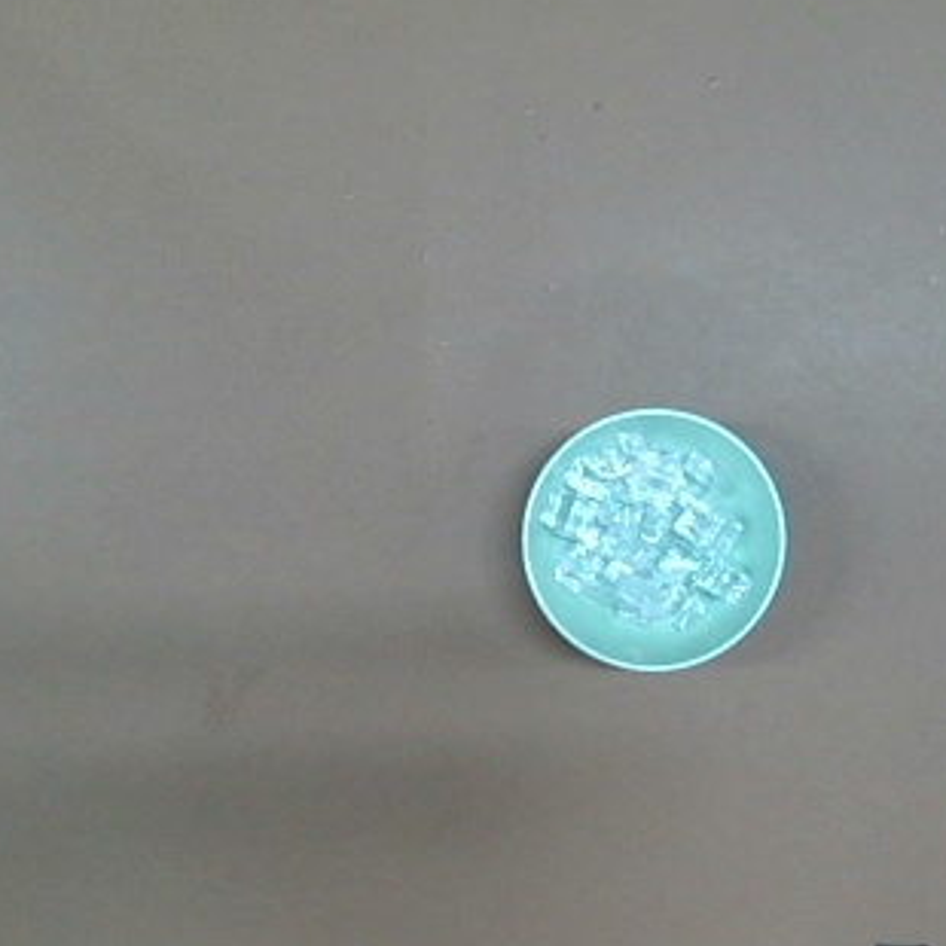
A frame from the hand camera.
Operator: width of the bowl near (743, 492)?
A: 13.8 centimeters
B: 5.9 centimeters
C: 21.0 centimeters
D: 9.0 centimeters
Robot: A
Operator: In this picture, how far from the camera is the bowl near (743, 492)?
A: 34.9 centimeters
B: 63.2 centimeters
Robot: B
